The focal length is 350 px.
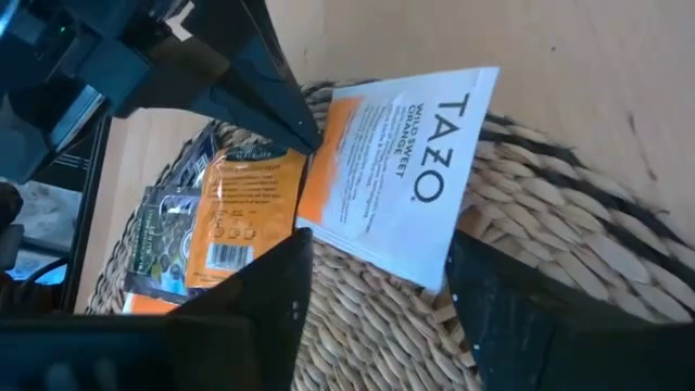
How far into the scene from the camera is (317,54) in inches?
7.36

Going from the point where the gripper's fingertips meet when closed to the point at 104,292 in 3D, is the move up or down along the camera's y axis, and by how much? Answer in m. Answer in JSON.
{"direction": "down", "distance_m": 0.057}

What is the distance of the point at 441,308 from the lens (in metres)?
0.11

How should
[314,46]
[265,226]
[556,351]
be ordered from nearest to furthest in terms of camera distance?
[556,351] → [265,226] → [314,46]

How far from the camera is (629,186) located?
93 millimetres

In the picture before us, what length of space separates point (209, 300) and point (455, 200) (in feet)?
0.24

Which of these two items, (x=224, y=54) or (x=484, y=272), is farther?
(x=224, y=54)

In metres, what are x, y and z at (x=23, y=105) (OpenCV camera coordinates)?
(-0.119, -0.032, 0.129)

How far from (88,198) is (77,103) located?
0.25 metres

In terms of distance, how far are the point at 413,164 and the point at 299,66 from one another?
0.346 feet

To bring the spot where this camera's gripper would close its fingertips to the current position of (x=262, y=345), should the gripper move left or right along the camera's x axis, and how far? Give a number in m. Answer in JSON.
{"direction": "left", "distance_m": 0.025}

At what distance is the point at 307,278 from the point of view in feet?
0.32

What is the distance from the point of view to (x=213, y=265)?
0.573 feet

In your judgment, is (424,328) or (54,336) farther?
(424,328)

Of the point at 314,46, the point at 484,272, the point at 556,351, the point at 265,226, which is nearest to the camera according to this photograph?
the point at 556,351

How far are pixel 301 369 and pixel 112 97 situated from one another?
0.13m

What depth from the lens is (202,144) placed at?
227 mm

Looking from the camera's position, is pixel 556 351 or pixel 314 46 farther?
pixel 314 46

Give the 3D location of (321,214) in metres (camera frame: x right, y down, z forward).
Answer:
(-0.010, 0.009, 0.150)

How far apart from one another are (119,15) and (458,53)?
119 mm

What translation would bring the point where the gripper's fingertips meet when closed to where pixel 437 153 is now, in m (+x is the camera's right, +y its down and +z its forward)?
(0.019, -0.031, 0.006)

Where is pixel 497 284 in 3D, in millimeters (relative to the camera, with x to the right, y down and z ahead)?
(34, 20, 78)

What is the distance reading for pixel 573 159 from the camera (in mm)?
102

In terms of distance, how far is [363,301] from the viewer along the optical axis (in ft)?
0.43

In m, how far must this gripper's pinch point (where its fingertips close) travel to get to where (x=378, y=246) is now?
0.02

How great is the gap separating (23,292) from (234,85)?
30.8cm

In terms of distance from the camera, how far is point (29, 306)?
29.7cm
